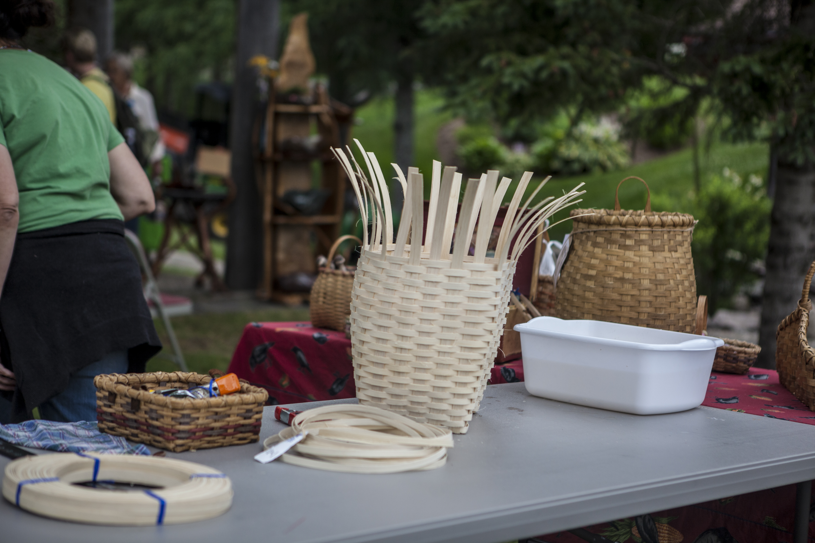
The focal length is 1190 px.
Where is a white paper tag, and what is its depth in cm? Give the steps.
Position in the image: (561, 258)
Endpoints: (554, 286), (569, 234)
Size in pixels = √((569 - 554)² + (286 - 234)²) = 54 px
Actual size ≈ 11.8 cm
Distance = focal length × actual size / size in pixels = 1190 × 11.8 / 54 = 260.0 cm
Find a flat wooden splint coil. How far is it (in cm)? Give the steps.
Position in the image: (363, 441)
Endpoints: (268, 438), (452, 444)
Size in pixels = √((452 - 268)² + (444 - 438)²) = 184 px
Actual size ≈ 26.7 cm
Distance = focal length × actual size / size in pixels = 1190 × 26.7 / 184 = 172.7 cm
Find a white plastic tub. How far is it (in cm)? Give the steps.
Position in the image: (616, 365)
Endpoints: (523, 354), (709, 375)
Size in pixels = √((709 - 523)² + (375 - 354)²) = 187 px
Actual size ≈ 32.7 cm
Distance = focal length × actual size / size in pixels = 1190 × 32.7 / 187 = 208.1 cm
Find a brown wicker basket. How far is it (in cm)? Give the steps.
Position in the image: (175, 412)
Endpoints: (97, 404), (260, 422)
Size in pixels = √((260 - 97)² + (422 - 404)²) = 164 px
Actual size ≈ 24.1 cm
Distance = focal length × actual size / size in pixels = 1190 × 24.1 / 164 = 174.9 cm
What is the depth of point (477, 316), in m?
1.838
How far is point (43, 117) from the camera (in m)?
2.403
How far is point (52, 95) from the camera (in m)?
2.429
